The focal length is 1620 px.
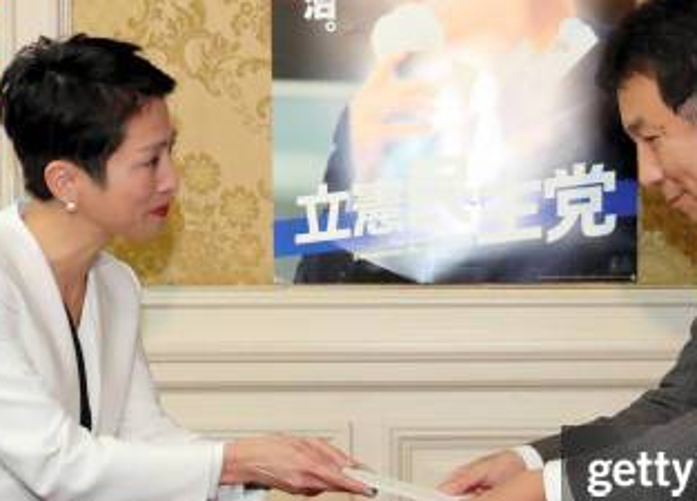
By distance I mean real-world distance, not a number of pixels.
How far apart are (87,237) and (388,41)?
90cm

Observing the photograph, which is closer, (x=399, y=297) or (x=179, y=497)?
(x=179, y=497)

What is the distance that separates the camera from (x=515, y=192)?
330 centimetres

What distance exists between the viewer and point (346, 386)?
329cm

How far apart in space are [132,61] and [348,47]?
71 centimetres

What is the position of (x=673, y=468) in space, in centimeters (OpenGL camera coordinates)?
(46, -31, -227)

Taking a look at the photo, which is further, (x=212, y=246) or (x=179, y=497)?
(x=212, y=246)

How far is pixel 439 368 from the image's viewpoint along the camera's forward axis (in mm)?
3282

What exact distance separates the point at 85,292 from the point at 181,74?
72cm

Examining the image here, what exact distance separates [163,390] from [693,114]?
53.5 inches

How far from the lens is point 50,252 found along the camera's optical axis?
264cm

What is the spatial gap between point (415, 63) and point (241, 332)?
2.13 ft

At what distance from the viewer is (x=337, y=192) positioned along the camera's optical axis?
331 cm

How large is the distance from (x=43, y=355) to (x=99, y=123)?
39 cm

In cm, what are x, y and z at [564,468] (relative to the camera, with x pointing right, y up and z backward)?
(33, -33, -247)

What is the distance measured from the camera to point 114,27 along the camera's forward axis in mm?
3303

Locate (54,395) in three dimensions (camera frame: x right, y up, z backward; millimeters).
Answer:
(-457, -226, -2547)

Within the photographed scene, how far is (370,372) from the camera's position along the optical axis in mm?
3287

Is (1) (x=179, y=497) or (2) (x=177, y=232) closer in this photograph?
(1) (x=179, y=497)

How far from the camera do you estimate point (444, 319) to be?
329cm

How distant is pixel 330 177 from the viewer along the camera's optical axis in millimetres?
3307
